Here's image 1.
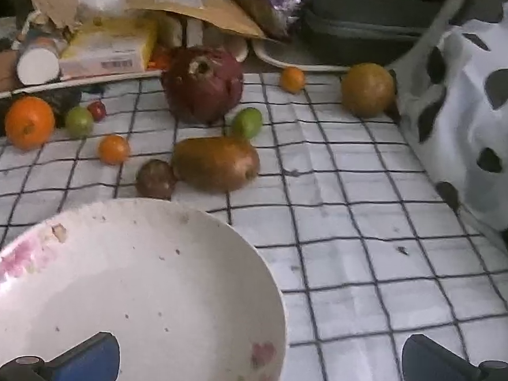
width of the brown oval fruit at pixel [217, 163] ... 4.4 centimetres
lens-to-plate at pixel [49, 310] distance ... 25.4 centimetres
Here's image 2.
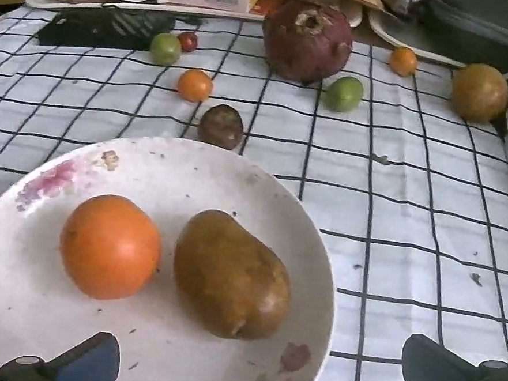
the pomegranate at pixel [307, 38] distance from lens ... 32.0 centimetres
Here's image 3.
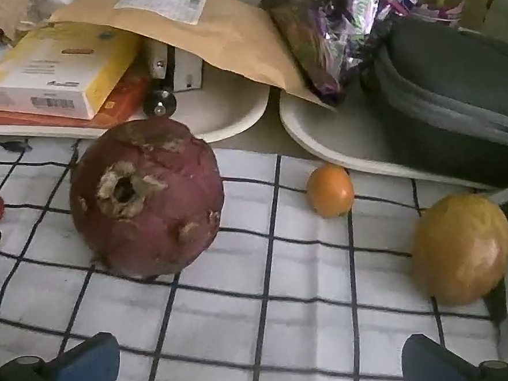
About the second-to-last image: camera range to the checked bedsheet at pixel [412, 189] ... 29.4 centimetres
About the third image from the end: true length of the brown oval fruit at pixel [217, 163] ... 7.1 centimetres
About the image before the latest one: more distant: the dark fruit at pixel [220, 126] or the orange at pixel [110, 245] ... The dark fruit
